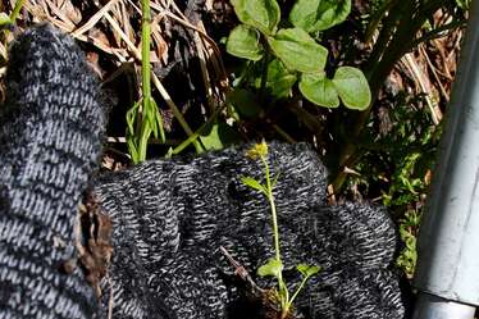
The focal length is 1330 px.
Query: What is the longest measurement of the clover-like leaf @ column 299, row 50, in inches? Format: JSON
Result: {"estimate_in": 0.8}
Query: How wide does the clover-like leaf @ column 299, row 50 measure, in inches? Format: JSON
Result: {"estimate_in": 0.5}
Query: How long is the plant stem @ column 276, row 238, as best you can tell, in inches? Format: JSON
Result: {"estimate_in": 1.8}
Query: How much distance lies between the clover-like leaf @ column 299, row 50 and the plant stem @ column 276, row 238, point to point, in inches? Format: JSON
Result: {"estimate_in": 2.5}
